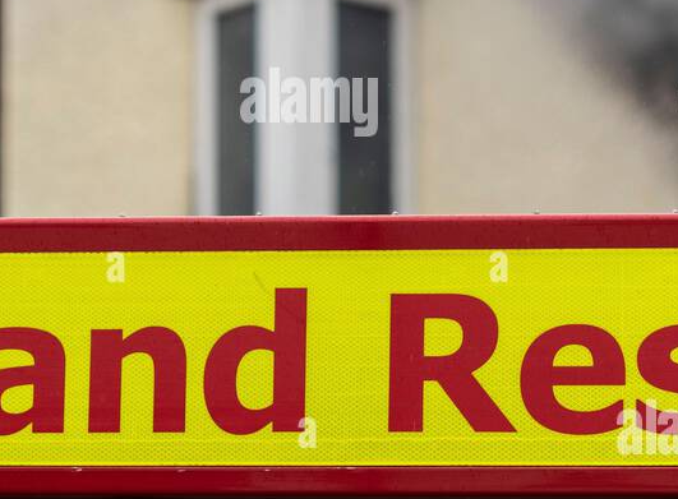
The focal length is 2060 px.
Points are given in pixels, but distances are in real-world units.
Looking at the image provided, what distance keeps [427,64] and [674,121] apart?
133cm

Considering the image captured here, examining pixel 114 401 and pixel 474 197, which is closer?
pixel 114 401

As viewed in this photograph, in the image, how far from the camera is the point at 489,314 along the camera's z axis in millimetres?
3779

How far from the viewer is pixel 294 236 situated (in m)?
3.80

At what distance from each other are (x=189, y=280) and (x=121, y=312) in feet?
0.45

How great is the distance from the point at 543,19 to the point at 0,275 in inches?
285

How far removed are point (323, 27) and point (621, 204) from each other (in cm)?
182

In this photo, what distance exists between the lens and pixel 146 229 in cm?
382

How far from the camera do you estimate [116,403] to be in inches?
149

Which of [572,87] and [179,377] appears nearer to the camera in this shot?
[179,377]

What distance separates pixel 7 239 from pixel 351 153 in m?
7.03

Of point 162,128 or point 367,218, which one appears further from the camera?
point 162,128

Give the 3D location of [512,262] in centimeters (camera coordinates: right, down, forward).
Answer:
(32, 2, 379)

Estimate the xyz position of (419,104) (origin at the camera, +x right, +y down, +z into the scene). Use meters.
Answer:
(0.43, -0.77, 10.90)

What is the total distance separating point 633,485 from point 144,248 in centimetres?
99

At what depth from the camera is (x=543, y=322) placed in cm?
377

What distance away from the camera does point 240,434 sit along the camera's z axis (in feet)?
12.3

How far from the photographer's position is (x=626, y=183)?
10674 mm

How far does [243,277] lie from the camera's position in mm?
3806

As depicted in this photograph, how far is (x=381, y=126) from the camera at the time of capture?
35.7 feet

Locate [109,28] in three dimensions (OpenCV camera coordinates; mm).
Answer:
(-1240, -1191, 11044)
